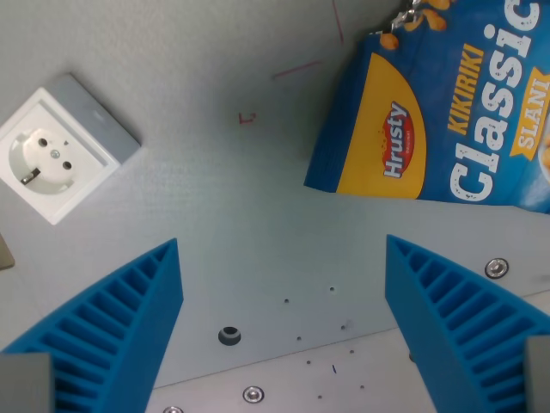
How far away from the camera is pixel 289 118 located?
35.3 cm

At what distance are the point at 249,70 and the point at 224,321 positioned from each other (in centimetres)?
19.7

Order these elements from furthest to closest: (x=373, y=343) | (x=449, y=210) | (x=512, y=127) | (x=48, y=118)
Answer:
(x=373, y=343)
(x=449, y=210)
(x=512, y=127)
(x=48, y=118)

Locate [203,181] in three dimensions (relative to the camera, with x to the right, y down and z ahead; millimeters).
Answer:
(-52, -26, 371)

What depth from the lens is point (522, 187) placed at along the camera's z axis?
0.346 metres

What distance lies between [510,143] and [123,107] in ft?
0.820

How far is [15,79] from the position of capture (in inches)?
13.31

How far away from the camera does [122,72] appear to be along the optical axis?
0.338 metres

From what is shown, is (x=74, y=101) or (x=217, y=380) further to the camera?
(x=217, y=380)

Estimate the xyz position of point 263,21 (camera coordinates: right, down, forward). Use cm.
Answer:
(-0.8, -12.2, 32.6)

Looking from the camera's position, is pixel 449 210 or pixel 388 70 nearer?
pixel 388 70

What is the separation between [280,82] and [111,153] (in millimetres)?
117

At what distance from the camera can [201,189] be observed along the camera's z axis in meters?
0.373

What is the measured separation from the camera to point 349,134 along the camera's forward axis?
0.325 metres

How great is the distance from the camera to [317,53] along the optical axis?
0.335 meters

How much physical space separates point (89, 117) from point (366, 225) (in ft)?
0.669

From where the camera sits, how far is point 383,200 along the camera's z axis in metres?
0.379

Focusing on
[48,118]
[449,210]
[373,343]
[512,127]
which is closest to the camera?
[48,118]

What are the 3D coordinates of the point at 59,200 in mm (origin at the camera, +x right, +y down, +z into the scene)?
(-134, -11, 327)

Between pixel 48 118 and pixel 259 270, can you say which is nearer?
pixel 48 118

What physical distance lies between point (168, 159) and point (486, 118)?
20.9cm

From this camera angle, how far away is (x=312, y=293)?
0.410m

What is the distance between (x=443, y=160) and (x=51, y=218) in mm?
249
